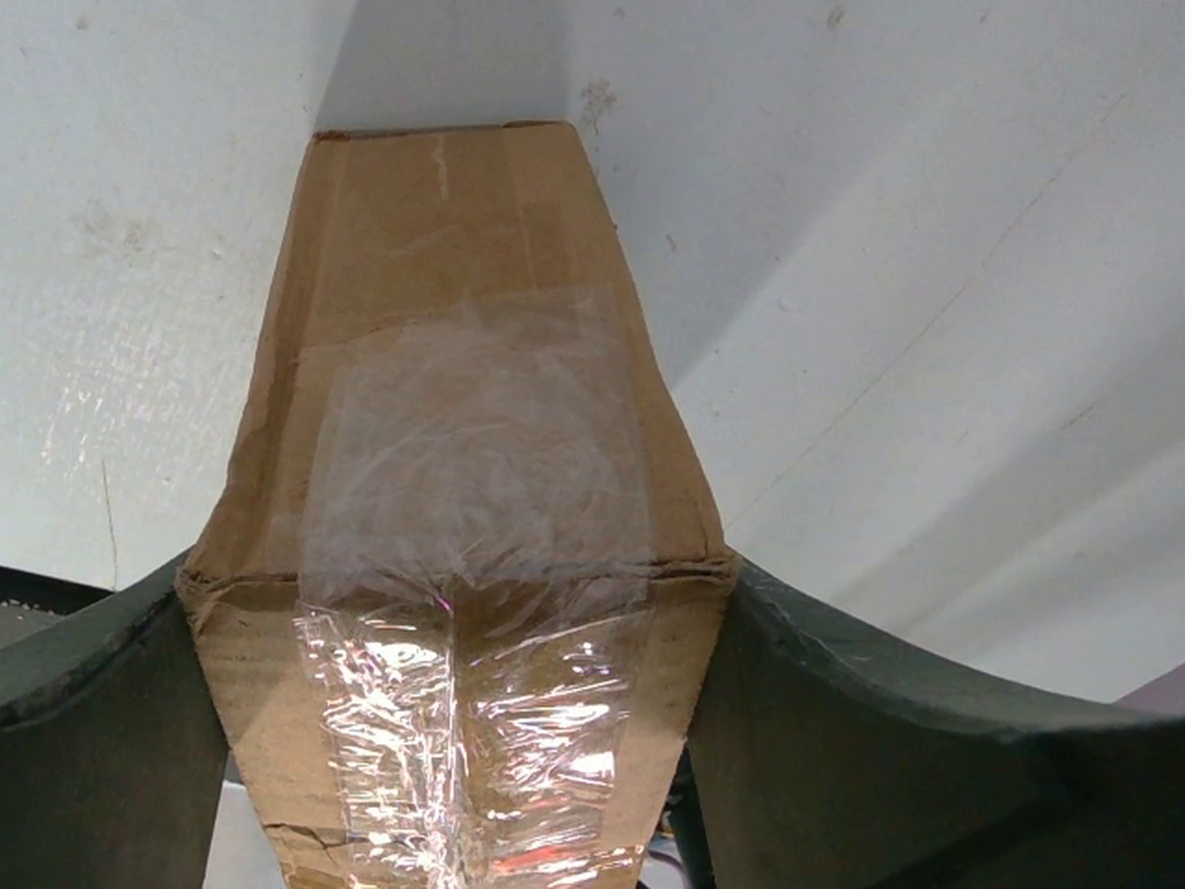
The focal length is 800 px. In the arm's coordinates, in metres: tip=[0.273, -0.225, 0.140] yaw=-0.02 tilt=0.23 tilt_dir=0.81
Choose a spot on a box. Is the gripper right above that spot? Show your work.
Box: pixel (461, 569)
Where the gripper would land: (462, 540)
Gap right in the picture ≈ -0.005 m
Gap up in the picture ≈ 0.030 m, ignoring height (the point only appears below the landing spot because of the viewpoint)
Picture right, in the arm's axes = (cos(yaw), sin(yaw)) = (cos(-0.02), sin(-0.02)) = (1.000, -0.020)
Picture up, in the arm's axes = (-sin(yaw), cos(yaw)) = (0.020, 1.000)
Move = gap right · picture right + gap up · picture up = -0.005 · (1.000, -0.020) + 0.030 · (0.020, 1.000) = (-0.004, 0.030) m
Target = tip + move = (0.273, -0.225) + (-0.004, 0.030) = (0.269, -0.195) m
Distance to move = √((-0.004)² + 0.030²) = 0.030 m
Lined up (within 0.02 m)? 0.030 ≥ 0.02, so no
